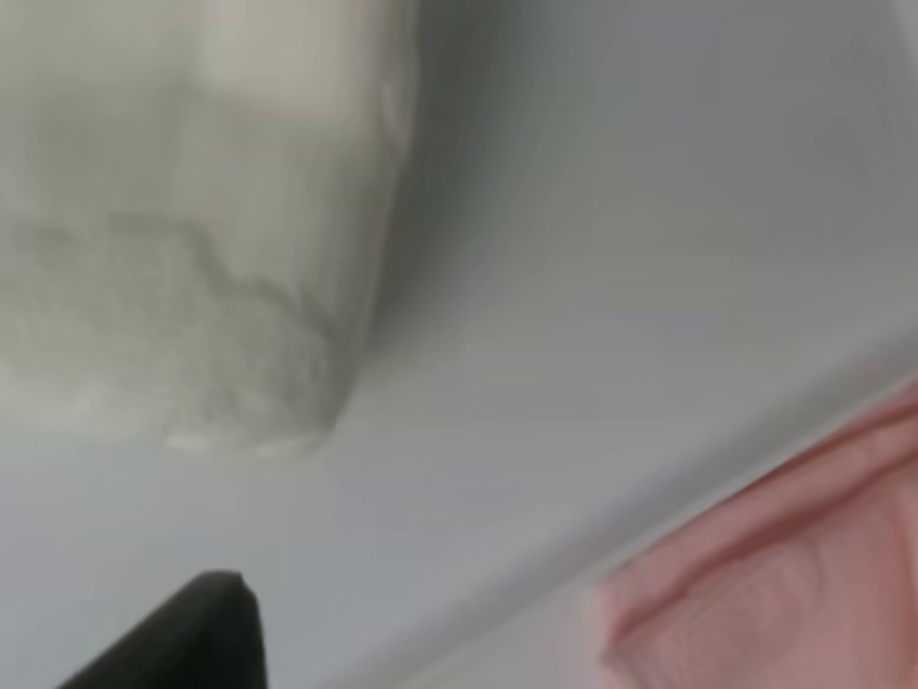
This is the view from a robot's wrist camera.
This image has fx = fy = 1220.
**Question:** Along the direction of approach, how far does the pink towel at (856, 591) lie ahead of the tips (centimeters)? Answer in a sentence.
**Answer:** The forward offset of the pink towel at (856, 591) from the gripper's fingertips along the gripper's axis is 11.7 centimeters.

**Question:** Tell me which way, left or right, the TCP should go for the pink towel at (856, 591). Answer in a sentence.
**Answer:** With the gripper as reference, the pink towel at (856, 591) sits to the right.

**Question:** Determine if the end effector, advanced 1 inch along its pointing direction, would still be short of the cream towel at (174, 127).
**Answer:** yes

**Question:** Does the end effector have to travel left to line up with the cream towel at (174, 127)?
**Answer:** yes

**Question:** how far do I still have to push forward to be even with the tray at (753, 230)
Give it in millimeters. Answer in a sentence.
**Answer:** The fingertips would draw level with the tray at (753, 230) after a forward move of 134 millimeters.

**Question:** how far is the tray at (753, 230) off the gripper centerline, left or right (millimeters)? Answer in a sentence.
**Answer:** The lateral offset of the tray at (753, 230) from the gripper fingertips is 28 millimeters to the right.

